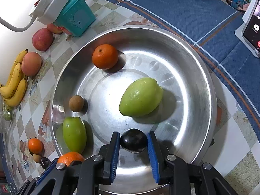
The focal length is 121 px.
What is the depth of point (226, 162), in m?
0.108
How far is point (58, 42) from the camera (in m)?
0.264
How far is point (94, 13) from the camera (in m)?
0.243
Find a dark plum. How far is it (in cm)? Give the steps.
Pixel: (133, 140)
Opposite edges: (128, 151), (139, 129)
Span in pixels = sqrt((139 - 128)**2 + (151 - 129)**2) = 25 px
Real span ~ 2.5 cm
Distance = focal length * real span / span in pixels = 121 * 2.5 / 25 = 12.1 cm
